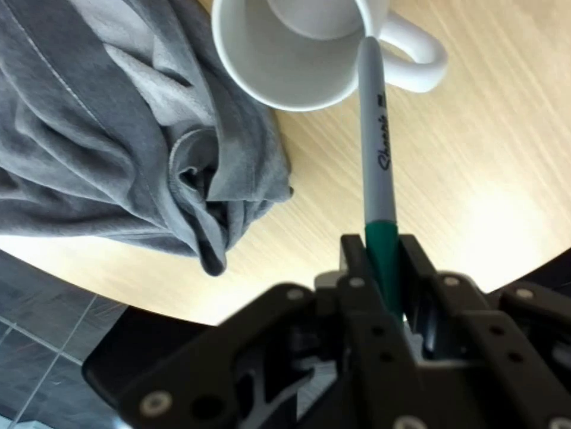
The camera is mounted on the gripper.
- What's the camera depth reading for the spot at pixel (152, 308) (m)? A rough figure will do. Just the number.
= 0.69
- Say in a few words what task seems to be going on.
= Putting a marker in a mug
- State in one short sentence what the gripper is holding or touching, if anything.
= The gripper is holding a grey and green Sharpie marker.
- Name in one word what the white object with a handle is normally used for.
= Drinking
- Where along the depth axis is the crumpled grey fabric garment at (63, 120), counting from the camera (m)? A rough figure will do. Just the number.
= 0.35
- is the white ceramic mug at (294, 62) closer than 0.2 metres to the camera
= Nope.
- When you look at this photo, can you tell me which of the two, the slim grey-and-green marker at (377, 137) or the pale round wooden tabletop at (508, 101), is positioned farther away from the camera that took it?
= pale round wooden tabletop
